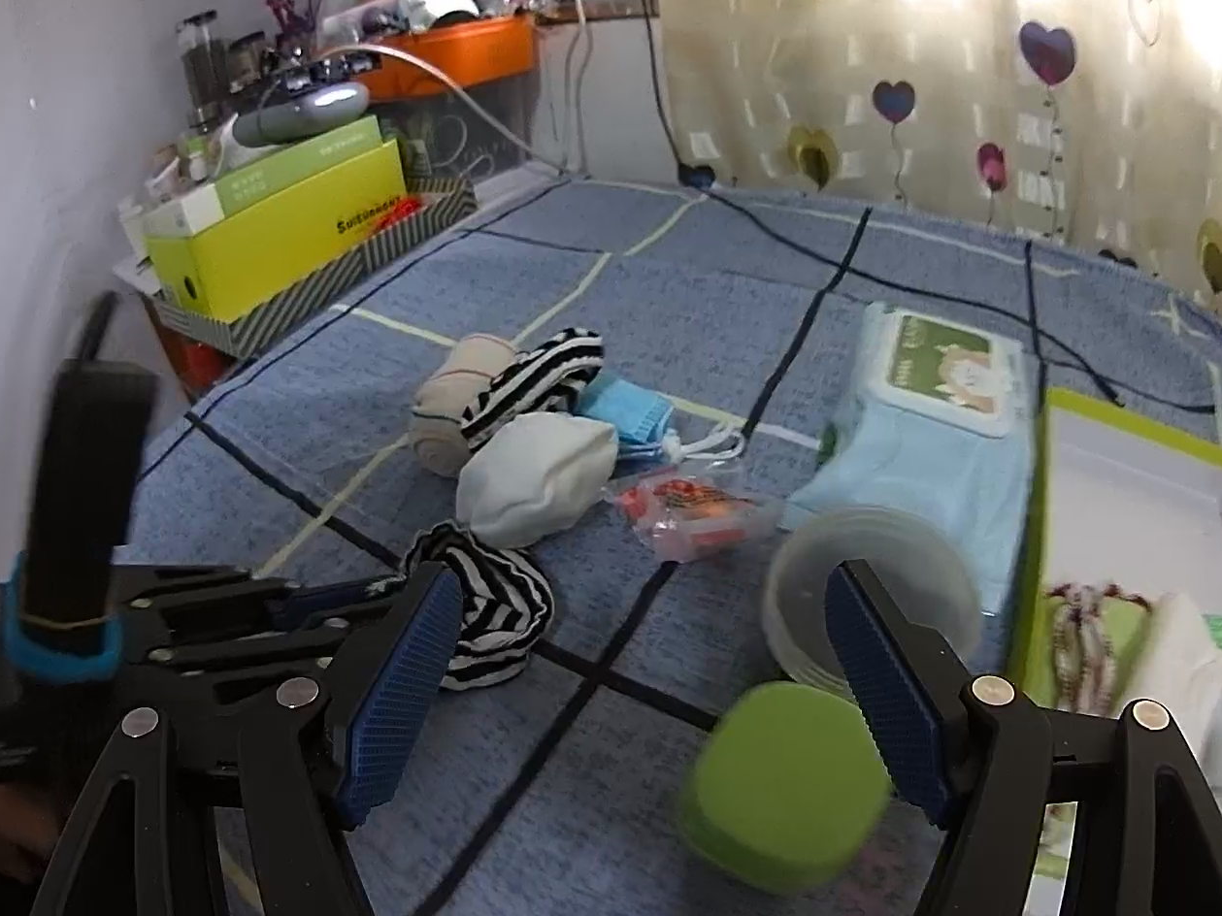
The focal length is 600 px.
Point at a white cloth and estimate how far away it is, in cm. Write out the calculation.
Position in the image: (542, 472)
Opposite edges: (476, 537), (592, 420)
Span in the image = √((592 - 476)² + (537 - 420)²) = 165 px
Actual span ≈ 6.5 cm
Depth = focal length × actual span / span in the image = 600 × 6.5 / 165 = 23.6 cm
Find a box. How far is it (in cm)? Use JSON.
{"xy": [223, 270], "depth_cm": 43.4}
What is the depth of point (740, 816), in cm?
11.6
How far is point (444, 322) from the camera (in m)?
0.420
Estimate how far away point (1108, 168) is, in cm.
40.0
